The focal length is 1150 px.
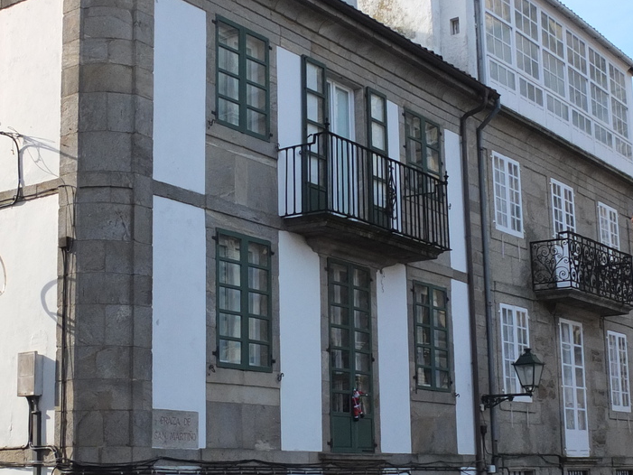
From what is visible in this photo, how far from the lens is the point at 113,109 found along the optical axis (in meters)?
12.2

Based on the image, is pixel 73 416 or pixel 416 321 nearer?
pixel 73 416

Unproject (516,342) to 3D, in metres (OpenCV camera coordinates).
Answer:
(3.35, 1.77, 19.66)

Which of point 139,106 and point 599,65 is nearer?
point 139,106

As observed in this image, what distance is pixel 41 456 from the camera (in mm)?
11658

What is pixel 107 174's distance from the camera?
12.0 meters

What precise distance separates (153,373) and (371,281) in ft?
15.5

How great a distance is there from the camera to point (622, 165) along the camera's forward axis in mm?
25208

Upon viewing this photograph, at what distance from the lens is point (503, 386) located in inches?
749

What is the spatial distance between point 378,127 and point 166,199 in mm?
4944

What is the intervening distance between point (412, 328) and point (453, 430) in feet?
6.09

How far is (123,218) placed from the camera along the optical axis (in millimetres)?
12029

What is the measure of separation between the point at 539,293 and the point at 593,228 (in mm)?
3756

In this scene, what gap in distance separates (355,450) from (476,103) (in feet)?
22.3

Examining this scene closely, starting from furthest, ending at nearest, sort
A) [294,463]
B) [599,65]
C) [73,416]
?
[599,65]
[294,463]
[73,416]

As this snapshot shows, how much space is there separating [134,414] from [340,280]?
4464mm

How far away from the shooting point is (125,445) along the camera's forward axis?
454 inches

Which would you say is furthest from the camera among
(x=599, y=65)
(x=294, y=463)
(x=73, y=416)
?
(x=599, y=65)

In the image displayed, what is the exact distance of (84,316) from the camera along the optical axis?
11.7m

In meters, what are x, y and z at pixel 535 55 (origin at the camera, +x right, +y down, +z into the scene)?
(3.99, -3.34, 21.67)

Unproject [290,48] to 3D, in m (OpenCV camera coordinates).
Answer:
(-0.35, -2.46, 15.04)

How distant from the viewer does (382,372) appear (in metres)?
15.9

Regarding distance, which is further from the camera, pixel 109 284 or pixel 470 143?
pixel 470 143
